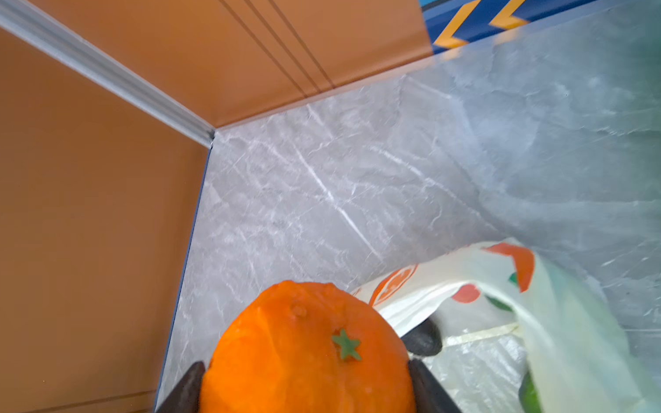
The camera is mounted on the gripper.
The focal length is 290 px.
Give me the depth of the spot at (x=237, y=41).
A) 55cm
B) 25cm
A)
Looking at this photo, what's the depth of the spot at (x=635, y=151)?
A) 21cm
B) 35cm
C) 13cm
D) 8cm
B)
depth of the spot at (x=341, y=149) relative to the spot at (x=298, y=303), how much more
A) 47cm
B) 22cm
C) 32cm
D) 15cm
A)
